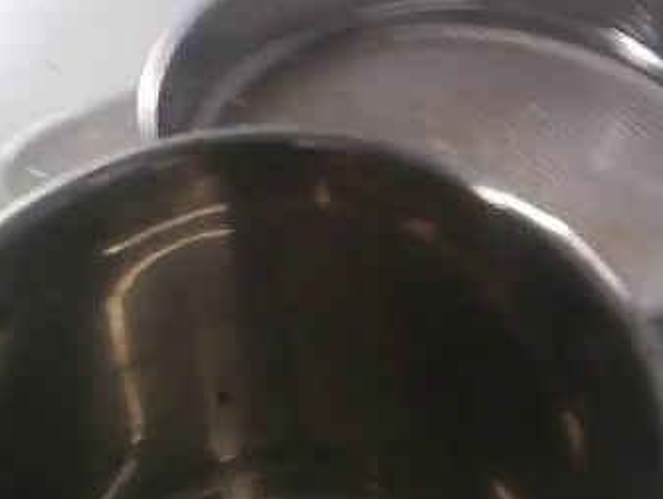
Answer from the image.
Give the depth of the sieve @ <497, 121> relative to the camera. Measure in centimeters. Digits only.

37.1

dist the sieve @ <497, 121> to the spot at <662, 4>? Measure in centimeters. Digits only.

7.4

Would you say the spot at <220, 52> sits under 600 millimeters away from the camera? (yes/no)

Yes.

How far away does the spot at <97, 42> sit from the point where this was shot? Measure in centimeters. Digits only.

41.0

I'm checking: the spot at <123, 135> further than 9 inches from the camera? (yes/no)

Yes.

